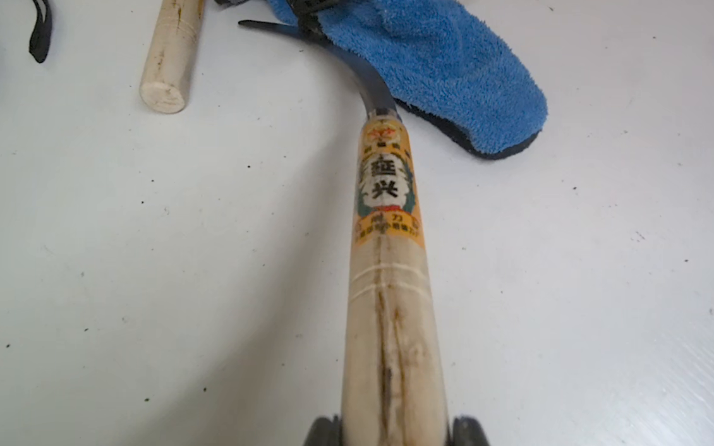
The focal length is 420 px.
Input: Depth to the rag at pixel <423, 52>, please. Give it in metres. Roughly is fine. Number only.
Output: 0.22
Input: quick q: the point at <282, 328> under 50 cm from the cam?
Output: Yes.
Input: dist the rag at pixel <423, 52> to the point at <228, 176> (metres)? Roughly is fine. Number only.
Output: 0.12
